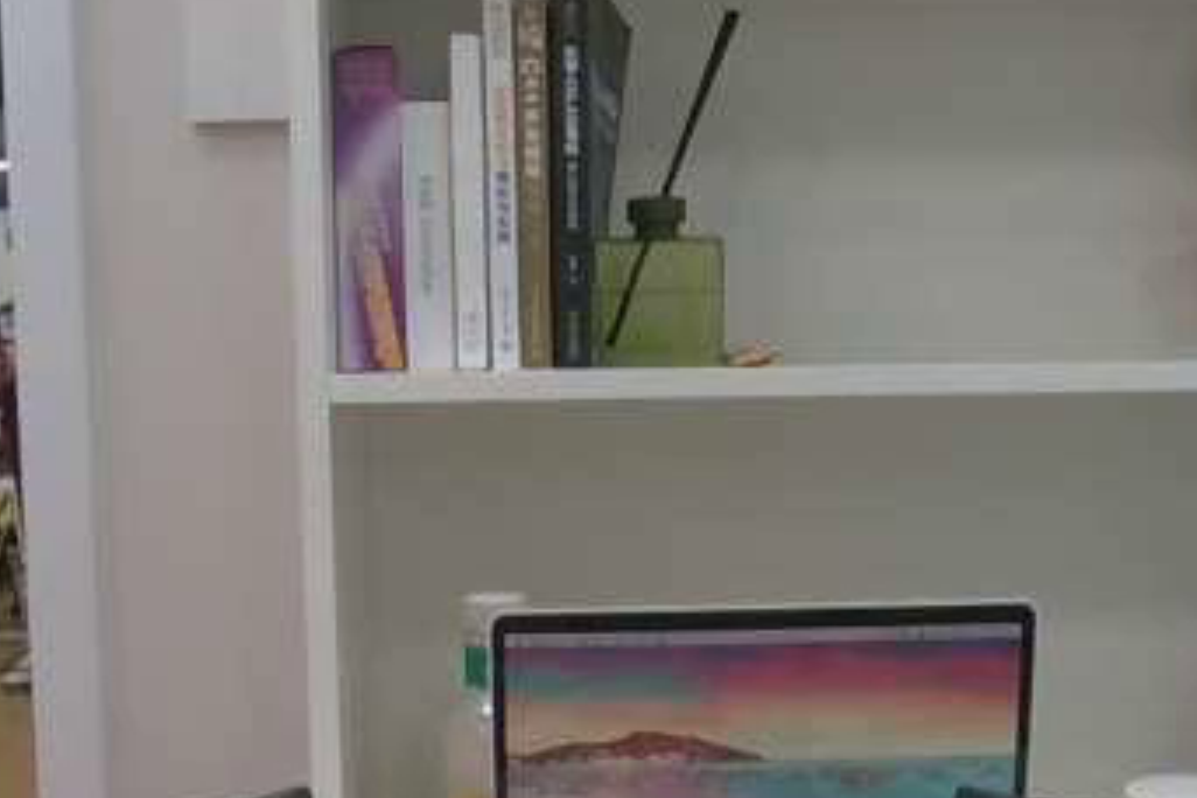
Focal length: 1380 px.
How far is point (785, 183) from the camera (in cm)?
106.3
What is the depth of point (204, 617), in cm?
107.2
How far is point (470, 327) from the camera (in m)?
0.872
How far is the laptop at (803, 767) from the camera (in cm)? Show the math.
Real size ≈ 29.3 cm
Endpoints: (497, 773), (1022, 764)
Apparent size = √((1022 − 497)² + (773 − 764)²) = 525 px
Distance = focal length × real size / apparent size = 1380 × 29.3 / 525 = 77.0 cm
